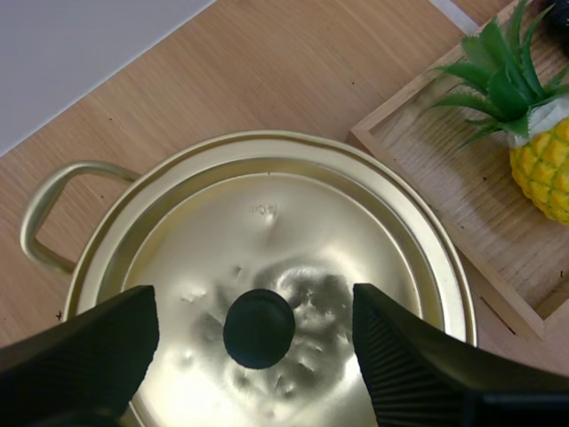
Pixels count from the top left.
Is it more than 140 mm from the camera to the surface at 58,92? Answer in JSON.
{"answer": true}
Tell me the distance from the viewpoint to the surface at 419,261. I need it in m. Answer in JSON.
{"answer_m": 0.148}
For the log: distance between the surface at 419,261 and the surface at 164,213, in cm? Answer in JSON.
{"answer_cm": 11.4}
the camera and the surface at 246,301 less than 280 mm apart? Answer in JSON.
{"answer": true}
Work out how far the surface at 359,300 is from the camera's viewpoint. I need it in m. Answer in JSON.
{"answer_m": 0.109}
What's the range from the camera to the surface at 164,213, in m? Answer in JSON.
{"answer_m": 0.155}
